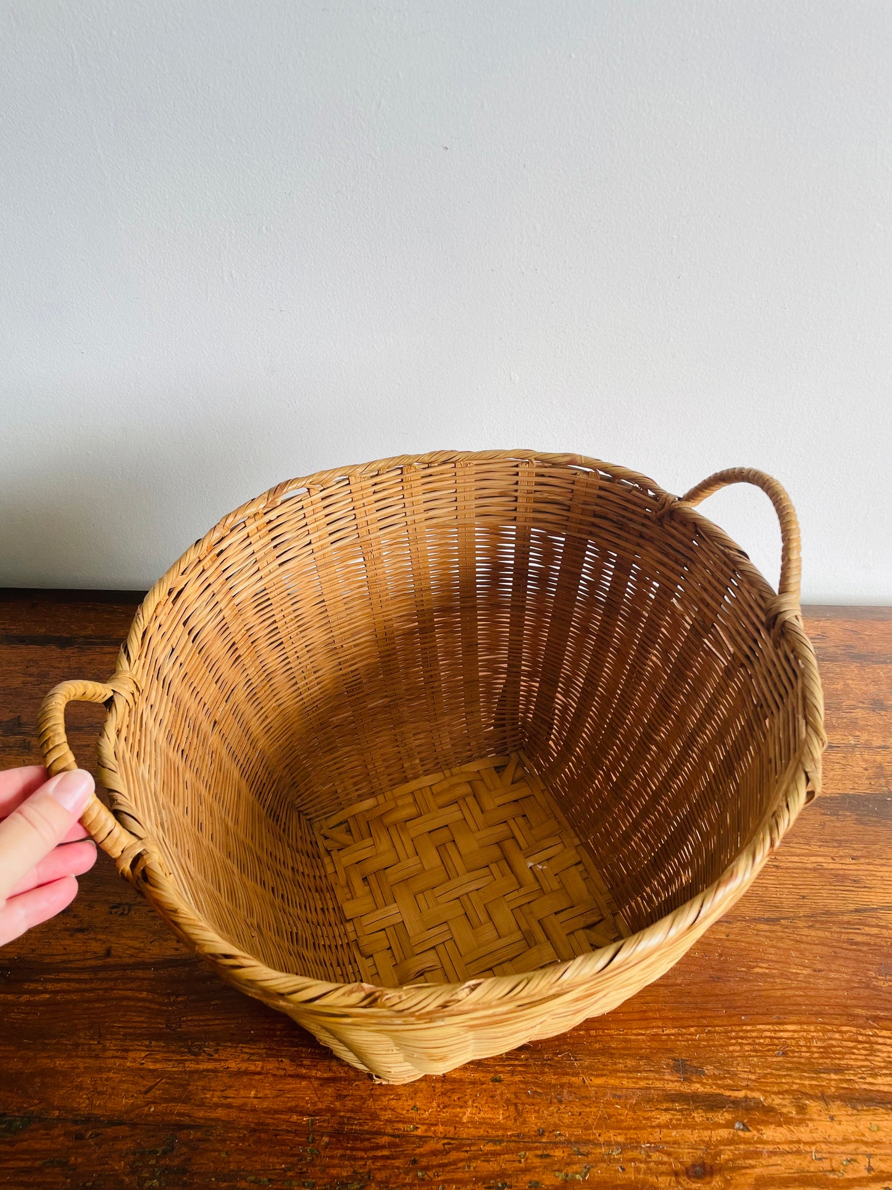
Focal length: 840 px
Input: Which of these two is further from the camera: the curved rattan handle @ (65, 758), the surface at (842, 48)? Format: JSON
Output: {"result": "surface at (842, 48)"}
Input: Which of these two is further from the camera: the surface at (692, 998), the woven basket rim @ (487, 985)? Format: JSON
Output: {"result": "surface at (692, 998)"}
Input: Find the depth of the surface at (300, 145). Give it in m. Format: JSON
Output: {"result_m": 0.413}
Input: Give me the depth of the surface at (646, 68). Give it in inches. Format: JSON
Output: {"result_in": 15.5}
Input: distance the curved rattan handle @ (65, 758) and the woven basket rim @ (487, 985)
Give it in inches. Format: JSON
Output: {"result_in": 7.0}
